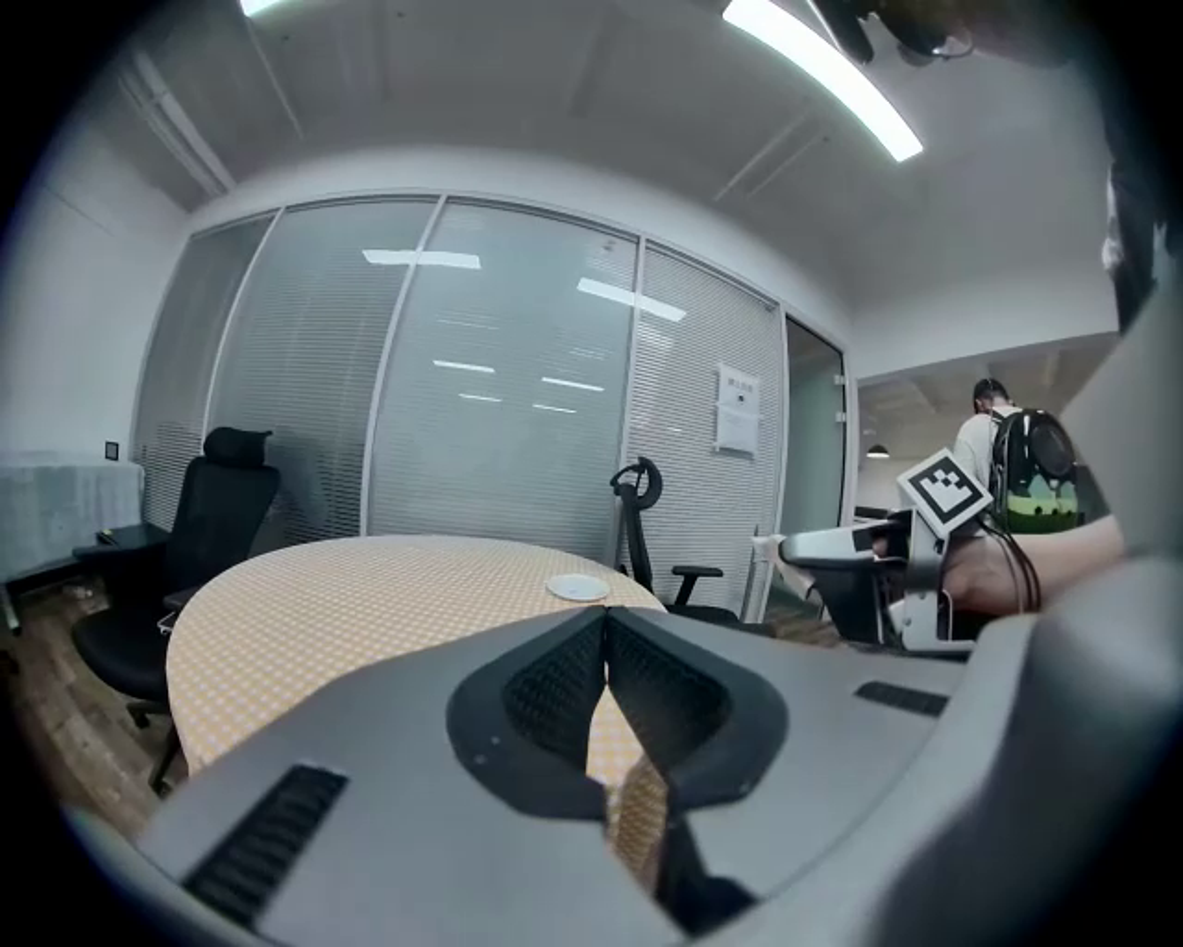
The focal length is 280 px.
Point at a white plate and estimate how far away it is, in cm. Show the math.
Location: (573, 587)
Opposite edges: (546, 587), (609, 587)
Apparent size = 609 − 546 = 63 px
True size ≈ 15.4 cm
Depth = focal length × true size / apparent size = 280 × 15.4 / 63 = 68.4 cm
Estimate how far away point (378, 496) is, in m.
0.977
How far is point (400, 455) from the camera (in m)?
1.002
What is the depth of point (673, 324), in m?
1.334
